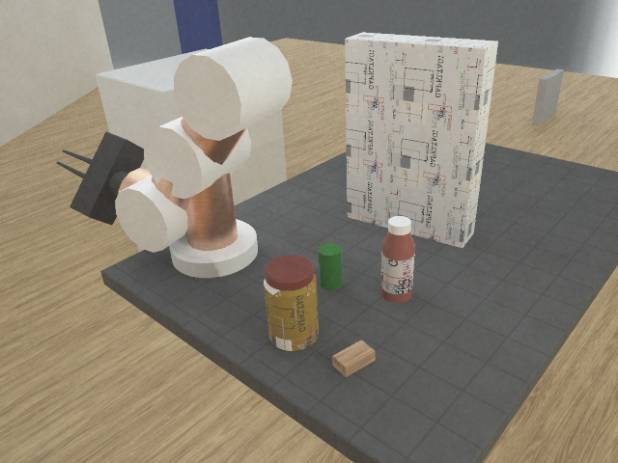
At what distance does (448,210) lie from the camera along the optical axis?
0.85 meters

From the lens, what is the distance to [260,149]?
2.08 m

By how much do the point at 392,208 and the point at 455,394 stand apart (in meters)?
0.38

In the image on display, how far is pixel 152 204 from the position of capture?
2.516ft

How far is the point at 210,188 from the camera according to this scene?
778mm

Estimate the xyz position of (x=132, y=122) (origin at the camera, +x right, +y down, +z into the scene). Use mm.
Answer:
(-635, -391, 1902)

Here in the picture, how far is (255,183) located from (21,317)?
3.317 ft

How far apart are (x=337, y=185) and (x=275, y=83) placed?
1.410ft

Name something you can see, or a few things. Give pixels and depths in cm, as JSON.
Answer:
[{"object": "box", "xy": [417, 130], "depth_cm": 81.5}, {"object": "jar", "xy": [291, 302], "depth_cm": 62.6}]

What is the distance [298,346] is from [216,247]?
0.24 meters

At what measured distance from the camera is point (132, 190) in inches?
30.49

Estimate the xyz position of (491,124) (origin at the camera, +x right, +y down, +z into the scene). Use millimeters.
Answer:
(1231, -718, 3552)

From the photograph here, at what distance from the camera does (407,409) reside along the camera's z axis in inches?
23.01

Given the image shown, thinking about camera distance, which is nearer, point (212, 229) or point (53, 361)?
point (212, 229)

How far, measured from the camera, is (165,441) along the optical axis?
146.2cm

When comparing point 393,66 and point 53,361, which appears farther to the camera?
point 53,361

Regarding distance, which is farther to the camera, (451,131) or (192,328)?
(451,131)

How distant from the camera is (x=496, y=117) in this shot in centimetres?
368.4
